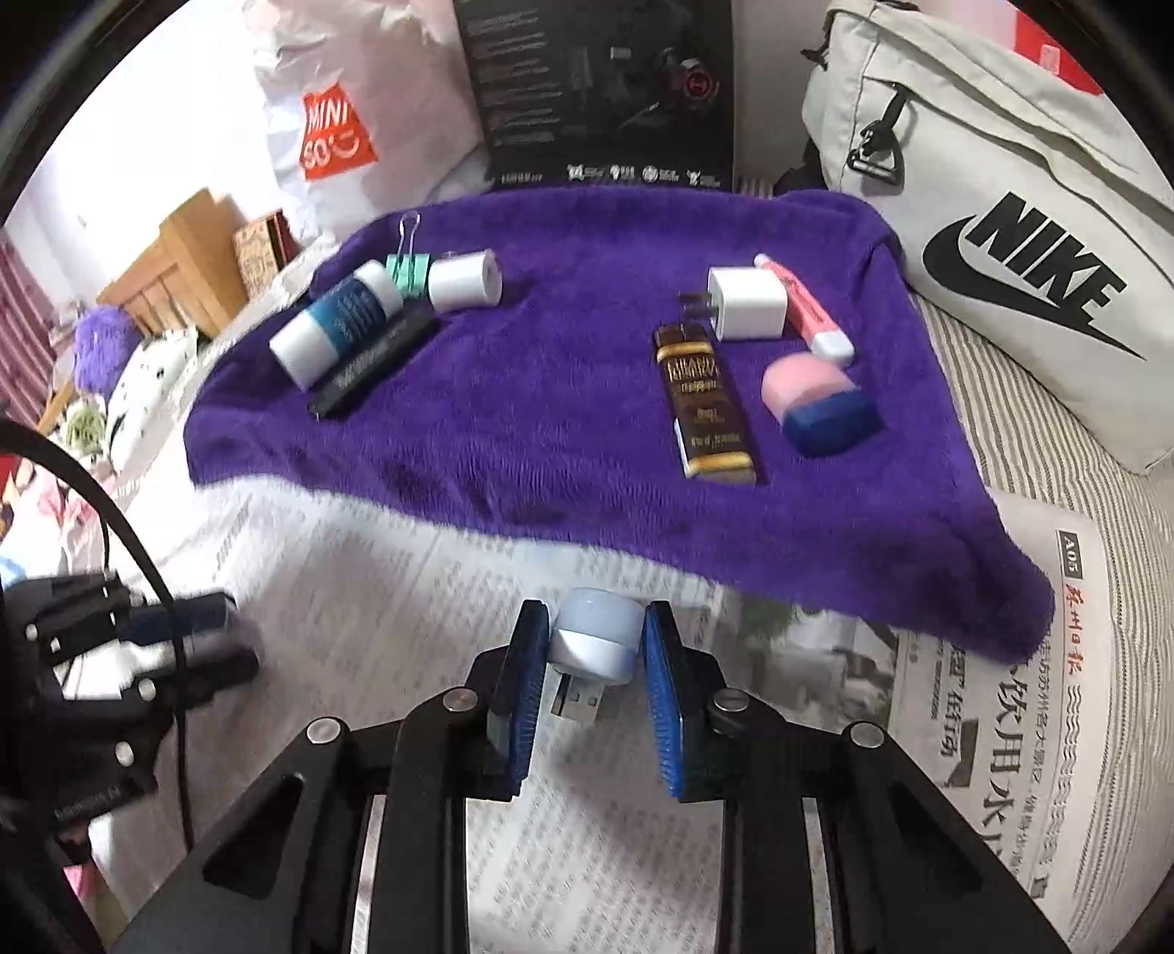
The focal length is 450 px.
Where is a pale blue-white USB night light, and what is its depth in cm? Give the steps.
Pixel: (593, 646)
Endpoints: (549, 647), (634, 664)
Apparent span = √((634 - 549)² + (664 - 647)²) = 87 px
Real span ≈ 2.2 cm
Depth = focal length × real span / apparent span = 450 × 2.2 / 87 = 11.4 cm
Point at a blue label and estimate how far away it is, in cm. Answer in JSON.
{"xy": [338, 323], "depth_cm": 19.4}
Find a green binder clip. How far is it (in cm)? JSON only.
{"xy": [408, 272], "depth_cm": 23.2}
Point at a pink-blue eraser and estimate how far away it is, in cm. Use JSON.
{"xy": [819, 404], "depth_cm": 13.6}
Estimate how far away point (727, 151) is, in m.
0.251
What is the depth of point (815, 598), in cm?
11.8
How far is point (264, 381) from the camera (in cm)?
19.7
